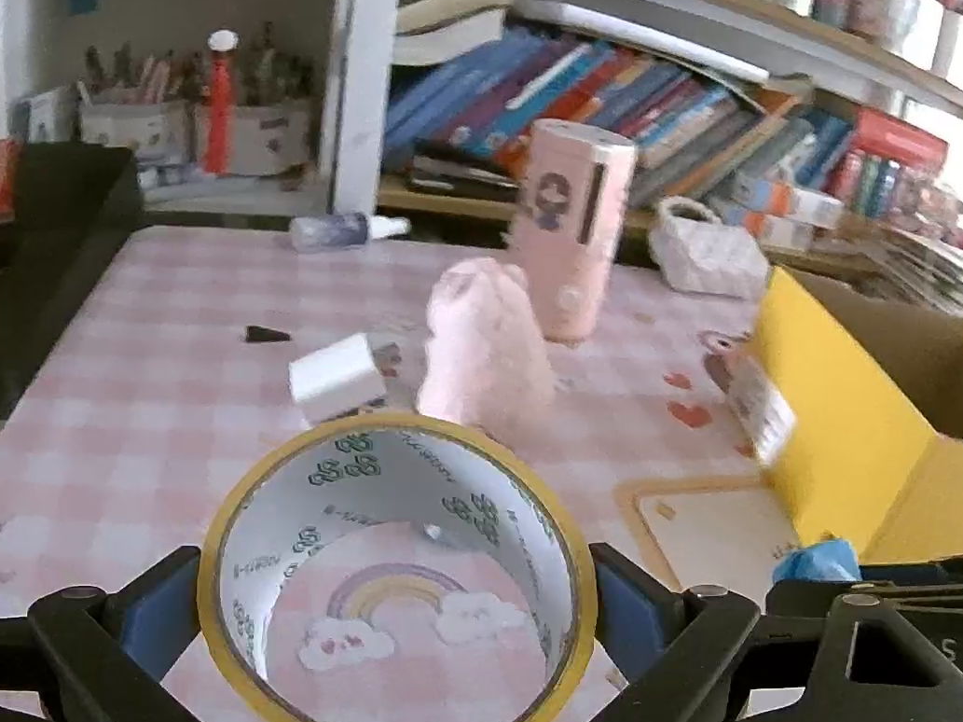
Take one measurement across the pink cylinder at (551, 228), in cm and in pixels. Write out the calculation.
True span ≈ 8.2 cm
Edges: (514, 220), (617, 243)
Apparent span = √((617 - 514)² + (243 - 220)²) = 106 px
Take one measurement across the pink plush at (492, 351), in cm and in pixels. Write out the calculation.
True span ≈ 6.9 cm
Edges: (427, 344), (546, 357)
Apparent span = √((546 - 427)² + (357 - 344)²) = 120 px
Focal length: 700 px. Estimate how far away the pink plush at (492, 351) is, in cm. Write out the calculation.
Distance from the camera = focal length × true span / apparent span = 700 × 6.9 / 120 = 40.2 cm
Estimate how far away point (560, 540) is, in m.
0.132
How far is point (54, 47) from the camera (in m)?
0.764
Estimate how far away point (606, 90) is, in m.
0.719
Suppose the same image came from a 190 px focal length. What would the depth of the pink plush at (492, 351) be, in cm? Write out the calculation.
Distance from the camera = focal length × true span / apparent span = 190 × 6.9 / 120 = 10.9 cm
